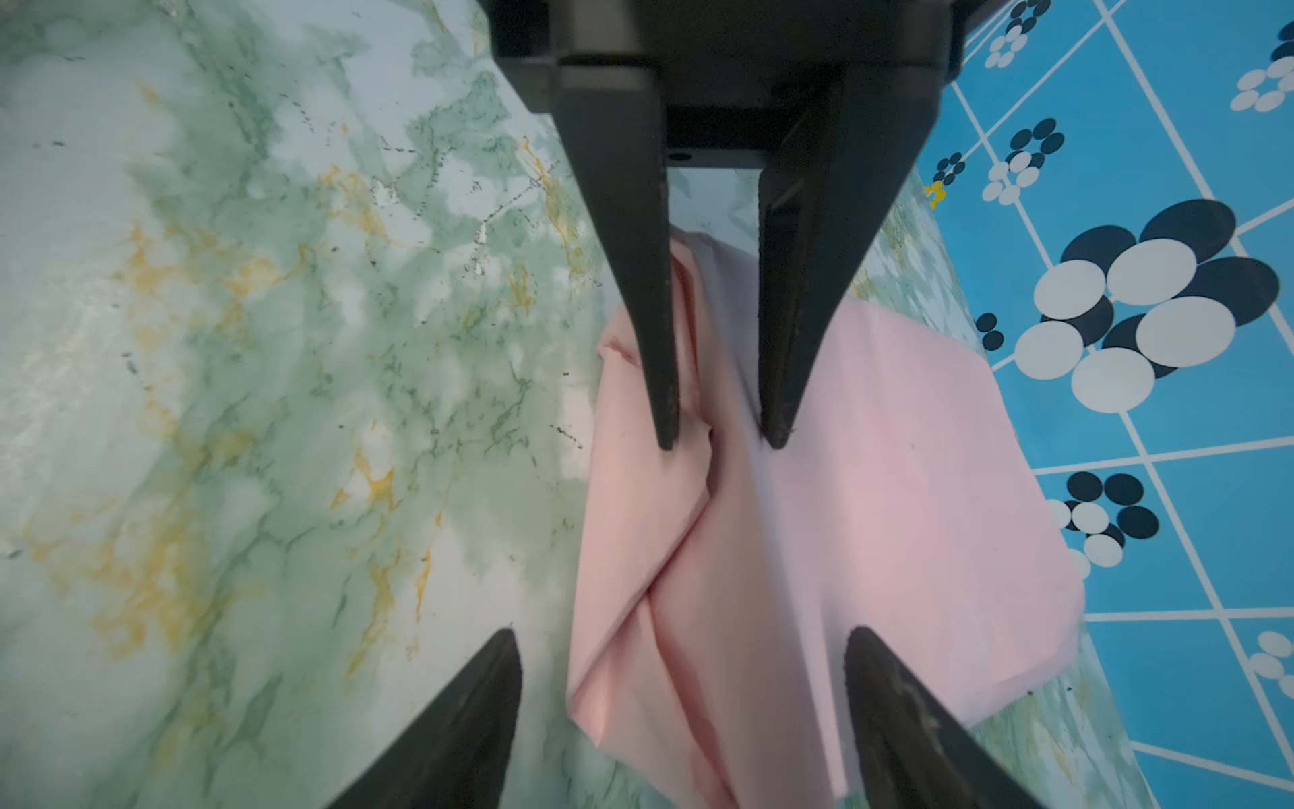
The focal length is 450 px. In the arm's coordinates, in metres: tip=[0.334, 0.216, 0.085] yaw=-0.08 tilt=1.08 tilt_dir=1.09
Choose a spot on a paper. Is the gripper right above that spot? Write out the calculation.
Paper: pixel (887, 526)
Going straight down, the gripper lands at: (571, 651)
Error right in the picture ~ 0.081 m
Error up in the picture ~ 0.035 m
Picture right, in the arm's axes = (cos(yaw), sin(yaw)) = (cos(-0.08), sin(-0.08)) = (0.997, -0.080)
Picture up, in the arm's axes = (-sin(yaw), cos(yaw)) = (0.080, 0.997)
Move = error right * picture right + error up * picture up = 0.081 * (0.997, -0.080) + 0.035 * (0.080, 0.997) = (0.084, 0.028) m
Goal = tip + move = (0.334, 0.216) + (0.084, 0.028) = (0.418, 0.244) m
Length of the move = sqrt(0.084**2 + 0.028**2) = 0.089 m
Lined up (within 0.02 m)? 0.089 >= 0.02, so no
